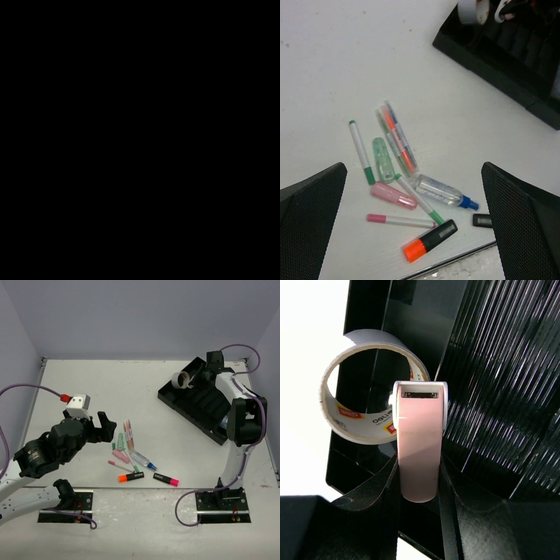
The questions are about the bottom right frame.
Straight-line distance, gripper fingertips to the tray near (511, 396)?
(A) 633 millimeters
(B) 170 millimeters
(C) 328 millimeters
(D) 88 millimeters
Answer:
D
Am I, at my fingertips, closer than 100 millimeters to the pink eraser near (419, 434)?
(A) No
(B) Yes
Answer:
B
